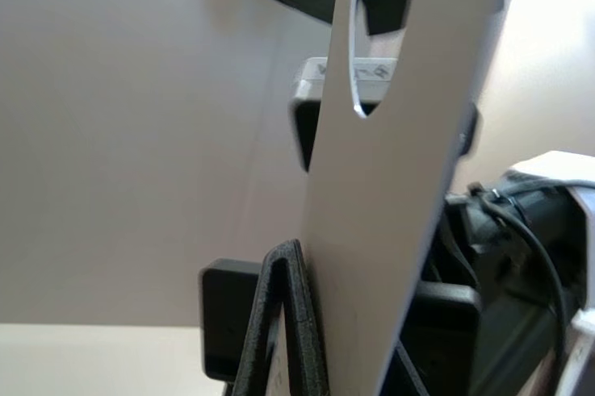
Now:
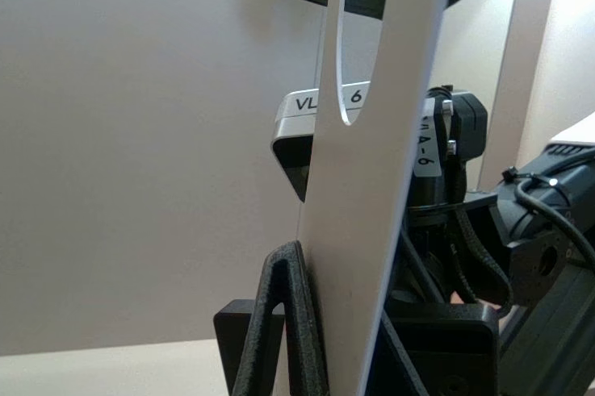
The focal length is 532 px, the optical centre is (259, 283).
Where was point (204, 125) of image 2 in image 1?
[155, 106]
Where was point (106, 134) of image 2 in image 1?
[49, 99]
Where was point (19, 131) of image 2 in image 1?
out of view
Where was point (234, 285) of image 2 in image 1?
[173, 274]
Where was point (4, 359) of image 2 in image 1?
out of view
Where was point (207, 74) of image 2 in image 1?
[164, 55]
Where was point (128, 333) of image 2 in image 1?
[48, 311]
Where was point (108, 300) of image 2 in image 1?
[31, 274]
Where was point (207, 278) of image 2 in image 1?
[138, 263]
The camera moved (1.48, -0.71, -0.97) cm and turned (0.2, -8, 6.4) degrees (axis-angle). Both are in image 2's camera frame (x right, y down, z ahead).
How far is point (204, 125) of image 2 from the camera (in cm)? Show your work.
Same point in image 1: (155, 106)
Lens distortion: small
Without the rotation = (155, 106) rotated by (-0.2, 8, -6.4) degrees = (212, 120)
Shift in x = 212 - 204 = 8 px, too small to triangulate
Depth ≈ 104.1 cm
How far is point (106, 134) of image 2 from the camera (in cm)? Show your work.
Same point in image 1: (49, 99)
Lens distortion: small
Without the rotation = (49, 99) rotated by (-0.2, 8, -6.4) degrees = (113, 129)
Shift in x = 113 - 106 = 7 px, too small to triangulate
Depth ≈ 97.4 cm
